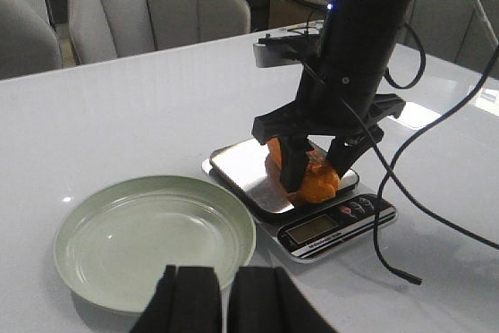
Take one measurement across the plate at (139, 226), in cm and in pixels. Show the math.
Real size ≈ 19.2 cm
Edges: (57, 268), (248, 213)
Size in the image = √((248 − 57)² + (268 − 213)²) = 199 px
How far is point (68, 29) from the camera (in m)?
1.019
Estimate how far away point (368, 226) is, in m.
0.458
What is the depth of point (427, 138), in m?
0.651
